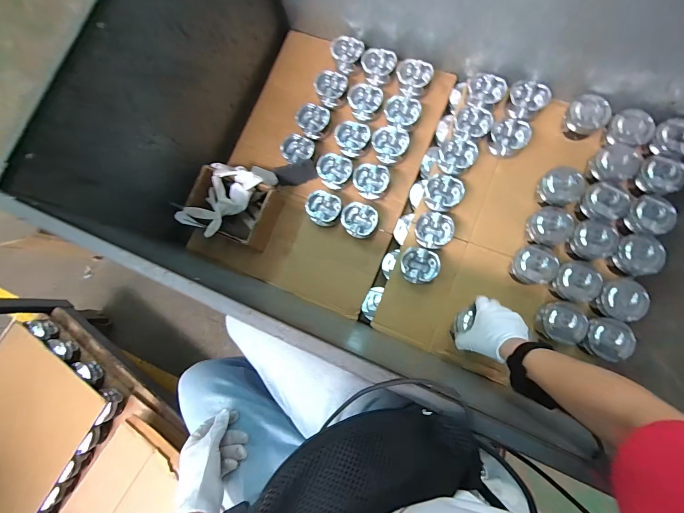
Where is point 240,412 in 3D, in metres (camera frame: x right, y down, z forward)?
(-0.171, 0.264, 0.521)

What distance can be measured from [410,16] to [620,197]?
61.5cm

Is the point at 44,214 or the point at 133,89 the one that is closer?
the point at 44,214

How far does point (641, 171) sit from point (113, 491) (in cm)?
142.0

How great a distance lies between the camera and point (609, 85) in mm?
668

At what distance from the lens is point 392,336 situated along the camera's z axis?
0.729m

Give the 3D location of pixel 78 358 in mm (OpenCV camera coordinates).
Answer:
(-752, 292, 881)

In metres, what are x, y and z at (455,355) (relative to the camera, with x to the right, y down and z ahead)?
(0.252, 0.221, 0.689)

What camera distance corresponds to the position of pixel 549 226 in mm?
658

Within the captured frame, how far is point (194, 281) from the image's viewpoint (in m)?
0.384

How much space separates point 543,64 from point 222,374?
0.956m

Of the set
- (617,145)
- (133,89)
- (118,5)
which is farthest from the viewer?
(617,145)

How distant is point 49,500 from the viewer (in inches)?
31.52

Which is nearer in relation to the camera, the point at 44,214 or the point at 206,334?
the point at 44,214

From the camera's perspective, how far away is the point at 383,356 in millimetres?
721

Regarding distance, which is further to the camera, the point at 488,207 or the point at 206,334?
the point at 206,334

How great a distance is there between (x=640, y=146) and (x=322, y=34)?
2.721ft

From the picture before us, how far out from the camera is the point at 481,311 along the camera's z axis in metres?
0.570

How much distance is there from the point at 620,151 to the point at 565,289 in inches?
12.66

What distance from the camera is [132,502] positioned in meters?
0.742

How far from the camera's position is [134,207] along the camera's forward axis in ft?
2.103

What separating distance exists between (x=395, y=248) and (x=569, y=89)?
0.542 m

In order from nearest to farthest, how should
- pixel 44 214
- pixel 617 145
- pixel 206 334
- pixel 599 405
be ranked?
pixel 599 405 → pixel 44 214 → pixel 617 145 → pixel 206 334
